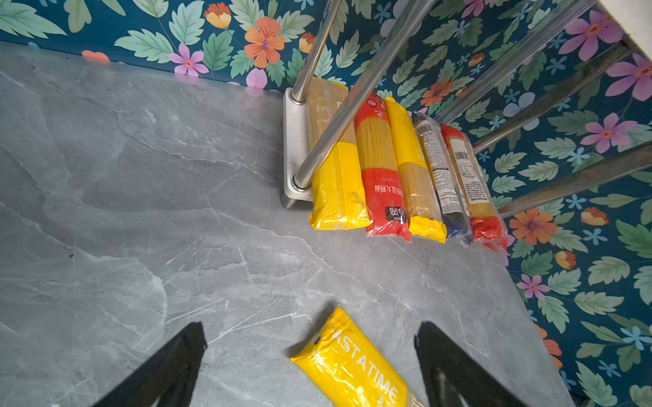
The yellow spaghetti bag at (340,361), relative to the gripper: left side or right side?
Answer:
Right, that's it.
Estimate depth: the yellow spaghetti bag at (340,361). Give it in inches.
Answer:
Roughly 11.4 inches.
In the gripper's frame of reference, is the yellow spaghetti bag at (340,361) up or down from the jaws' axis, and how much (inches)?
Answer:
That's 8.2 inches down, gripper frame.
